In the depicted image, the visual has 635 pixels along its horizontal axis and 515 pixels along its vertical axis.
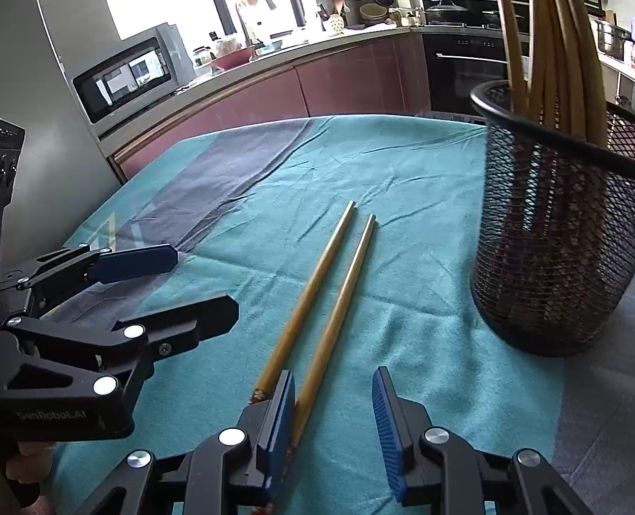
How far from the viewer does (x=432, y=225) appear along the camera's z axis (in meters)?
0.179

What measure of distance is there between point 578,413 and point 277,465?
4.55 inches

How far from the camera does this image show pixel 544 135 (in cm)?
5.9

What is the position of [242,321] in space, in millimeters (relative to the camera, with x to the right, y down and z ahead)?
(-40, 33, 160)

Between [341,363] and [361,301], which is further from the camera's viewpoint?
[361,301]

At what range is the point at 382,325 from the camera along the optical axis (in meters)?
0.137

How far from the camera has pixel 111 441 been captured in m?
0.119

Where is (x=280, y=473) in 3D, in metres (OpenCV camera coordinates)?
(-0.011, 0.058, 0.069)

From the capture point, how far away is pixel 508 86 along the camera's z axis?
0.099 meters

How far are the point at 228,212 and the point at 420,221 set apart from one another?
0.150m

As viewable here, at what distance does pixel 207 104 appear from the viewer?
729 mm

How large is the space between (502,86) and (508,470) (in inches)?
5.40

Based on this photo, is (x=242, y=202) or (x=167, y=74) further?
(x=167, y=74)

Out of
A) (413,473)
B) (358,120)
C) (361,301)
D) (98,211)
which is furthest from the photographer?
(98,211)

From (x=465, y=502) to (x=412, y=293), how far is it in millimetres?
108

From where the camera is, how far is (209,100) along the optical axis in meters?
0.730

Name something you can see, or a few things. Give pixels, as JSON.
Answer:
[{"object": "mesh holder", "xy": [568, 256]}]

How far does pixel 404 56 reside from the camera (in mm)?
1740
